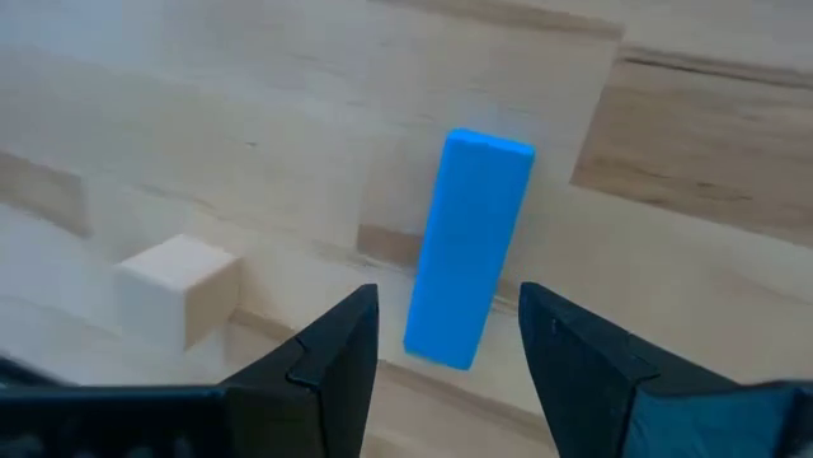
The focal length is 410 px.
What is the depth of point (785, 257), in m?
0.115
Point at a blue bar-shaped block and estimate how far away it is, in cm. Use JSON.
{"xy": [487, 163], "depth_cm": 11.3}
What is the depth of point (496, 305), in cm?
14.4
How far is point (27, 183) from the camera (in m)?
0.185
